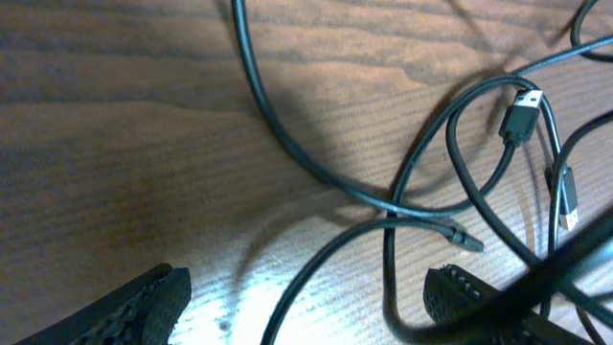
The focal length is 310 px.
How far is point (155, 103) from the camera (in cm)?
10.4
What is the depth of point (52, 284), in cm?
9.3
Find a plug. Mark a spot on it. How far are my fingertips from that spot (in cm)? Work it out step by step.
Where the fingertips would meet: pixel (305, 283), depth: about 9.5 cm
Plug: pixel (518, 125), depth: about 16.8 cm
Forward = object depth - fingertip depth = 16.8 - 9.5 = 7.3 cm
Right of the fingertips: about 11.5 cm
Down from the fingertips: about -6.0 cm
Straight-line distance = sqrt(forward^2 + right^2 + down^2) = sqrt(7.3^2 + 11.5^2 + (-6.0)^2) = 14.9 cm
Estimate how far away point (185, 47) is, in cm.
10.8
